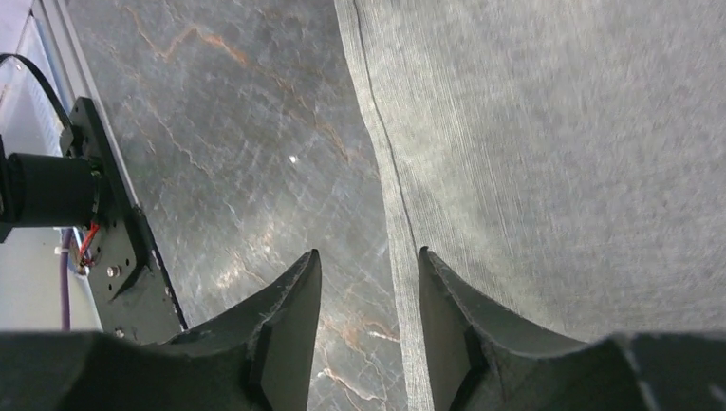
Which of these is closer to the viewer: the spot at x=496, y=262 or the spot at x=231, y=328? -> the spot at x=231, y=328
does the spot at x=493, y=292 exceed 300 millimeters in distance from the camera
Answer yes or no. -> no
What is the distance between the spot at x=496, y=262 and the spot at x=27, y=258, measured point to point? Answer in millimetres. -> 586 millimeters
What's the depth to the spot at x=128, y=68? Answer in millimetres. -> 373 millimeters
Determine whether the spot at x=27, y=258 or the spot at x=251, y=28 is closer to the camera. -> the spot at x=251, y=28
